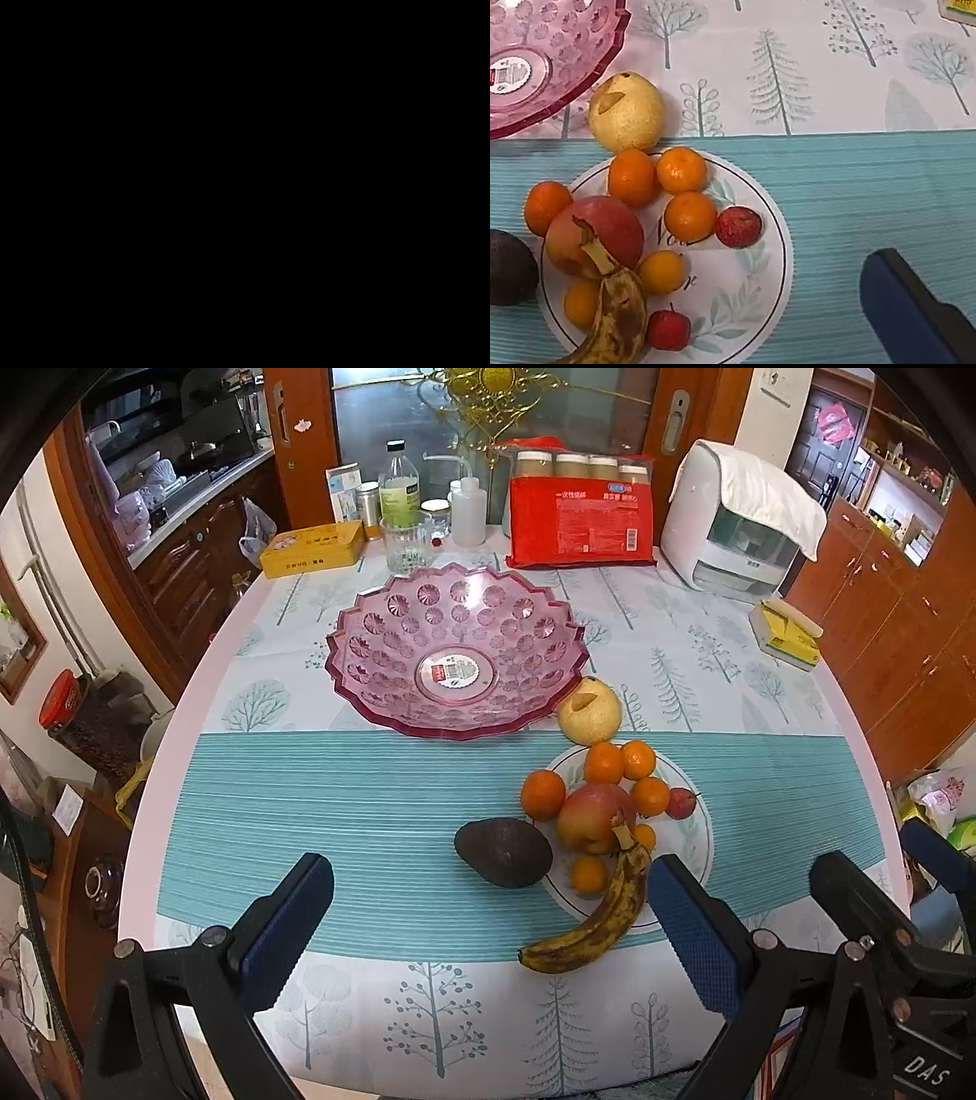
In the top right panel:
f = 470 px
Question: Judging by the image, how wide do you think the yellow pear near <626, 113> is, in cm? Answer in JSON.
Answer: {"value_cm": 6.7}

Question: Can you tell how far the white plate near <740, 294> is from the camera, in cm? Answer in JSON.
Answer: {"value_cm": 33.5}

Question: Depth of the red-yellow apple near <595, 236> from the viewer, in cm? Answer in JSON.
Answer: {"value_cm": 29.3}

